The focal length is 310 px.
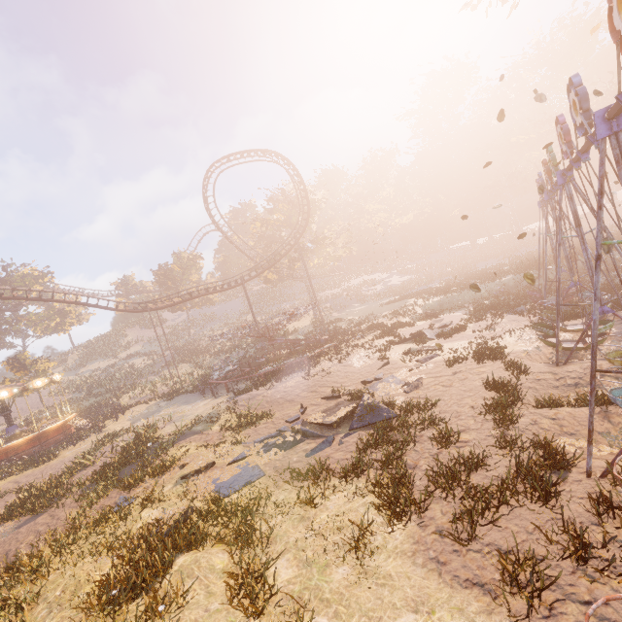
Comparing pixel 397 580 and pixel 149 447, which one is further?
pixel 149 447

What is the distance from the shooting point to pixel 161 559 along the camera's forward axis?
265 inches

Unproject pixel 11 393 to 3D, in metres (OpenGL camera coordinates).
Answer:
(-21.62, -5.92, -22.42)

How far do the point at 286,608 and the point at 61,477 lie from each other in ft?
45.5

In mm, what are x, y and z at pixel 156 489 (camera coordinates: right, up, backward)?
(-5209, -6030, -10516)

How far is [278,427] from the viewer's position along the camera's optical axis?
13.4 metres

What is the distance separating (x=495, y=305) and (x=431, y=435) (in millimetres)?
16529

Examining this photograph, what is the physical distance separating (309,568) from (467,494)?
3380 millimetres

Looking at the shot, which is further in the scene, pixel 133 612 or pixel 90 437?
pixel 90 437

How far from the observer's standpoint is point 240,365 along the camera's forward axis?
2586 centimetres

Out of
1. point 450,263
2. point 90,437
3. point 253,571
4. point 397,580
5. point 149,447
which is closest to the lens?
point 397,580

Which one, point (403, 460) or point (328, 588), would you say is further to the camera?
point (403, 460)

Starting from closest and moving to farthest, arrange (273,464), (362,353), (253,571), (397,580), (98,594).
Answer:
1. (397,580)
2. (253,571)
3. (98,594)
4. (273,464)
5. (362,353)

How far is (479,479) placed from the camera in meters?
6.73

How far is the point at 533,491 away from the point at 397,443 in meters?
3.21

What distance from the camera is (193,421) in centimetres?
1745

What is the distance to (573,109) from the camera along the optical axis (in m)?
6.37

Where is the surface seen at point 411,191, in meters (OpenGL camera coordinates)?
(23.75, 28.11, -73.44)

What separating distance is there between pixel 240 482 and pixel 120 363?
53.5 metres

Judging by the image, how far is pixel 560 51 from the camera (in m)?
54.6

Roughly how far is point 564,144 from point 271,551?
11974mm

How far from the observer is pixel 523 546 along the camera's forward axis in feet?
16.4

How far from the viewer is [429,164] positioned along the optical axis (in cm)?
6838
